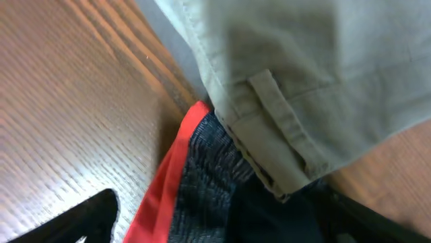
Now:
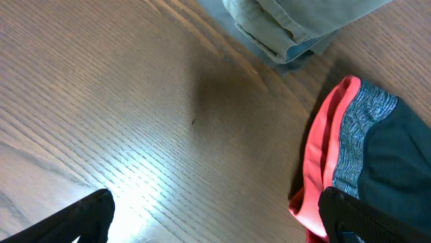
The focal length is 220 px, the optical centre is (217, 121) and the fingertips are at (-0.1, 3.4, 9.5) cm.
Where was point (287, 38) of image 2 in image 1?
[296, 167]
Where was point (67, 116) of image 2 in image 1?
out of view
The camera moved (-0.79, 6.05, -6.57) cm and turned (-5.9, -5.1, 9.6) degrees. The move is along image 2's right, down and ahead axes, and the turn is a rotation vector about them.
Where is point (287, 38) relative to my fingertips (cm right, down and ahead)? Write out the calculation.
Match in image 1: (296, 167)
Lens distortion: small
Without the rotation = (296, 167) rotated by (5.9, 5.1, -9.6) degrees = (323, 129)
Parallax in y = 129 - 38 = 91 px
Pixels from centre = 129 - 121 = 8 px
Depth = (focal length · move down - pixels from centre · move ahead) / parallax = (220 · 6.05 - 8 · (-6.57)) / 91 = (1331 - (-52.56)) / 91 = 1383.56 / 91 = 15.2 cm
Right of the camera = (x - centre x) · depth / focal length = (287 - 217) · 15.2 / 220 = 4.8 cm
Down from the camera = (y - centre y) · depth / focal length = (38 - 121) · 15.2 / 220 = -5.7 cm
Offset = (right, down, depth) - fingertips = (4.8, -5.7, 15.2) - (-0.1, 3.4, 9.5) = (4.9, -9.1, 5.7) cm
If I closed now, would that point be between the fingertips? no
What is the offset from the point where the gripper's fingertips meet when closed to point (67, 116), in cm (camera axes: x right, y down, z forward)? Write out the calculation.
Match in image 1: out of view, so can't triangulate
Estimated depth ≈ 21.4 cm
Right of the camera = (x - centre x) · depth / focal length = (67 - 217) · 21.4 / 220 = -14.6 cm
Down from the camera = (y - centre y) · depth / focal length = (116 - 121) · 21.4 / 220 = -0.5 cm
Offset = (right, down, depth) - fingertips = (-14.6, -0.5, 21.4) - (-0.1, 3.4, 9.5) = (-14.5, -3.9, 11.9) cm
If I closed now, would that point be between the fingertips? no
